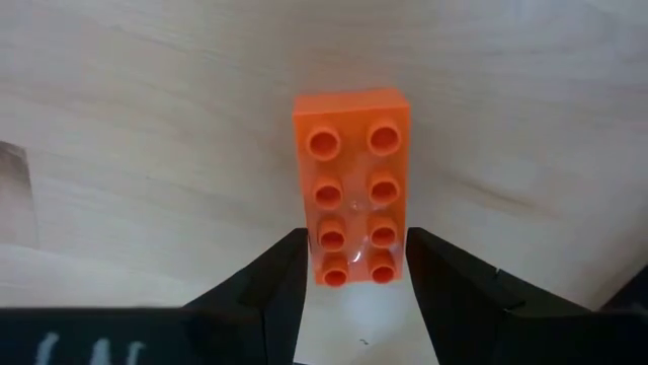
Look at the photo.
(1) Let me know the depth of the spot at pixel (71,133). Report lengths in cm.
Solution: The camera is 10.7 centimeters from the spot at pixel (71,133).
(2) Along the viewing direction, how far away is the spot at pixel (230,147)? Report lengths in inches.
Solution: 4.3 inches.
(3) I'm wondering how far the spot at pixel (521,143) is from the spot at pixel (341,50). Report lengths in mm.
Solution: Looks like 67 millimeters.
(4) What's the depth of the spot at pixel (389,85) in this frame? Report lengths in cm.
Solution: I'd estimate 9.8 centimeters.
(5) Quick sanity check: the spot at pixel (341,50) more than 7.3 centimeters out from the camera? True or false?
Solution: True.
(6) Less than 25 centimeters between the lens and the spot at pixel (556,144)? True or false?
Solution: True.
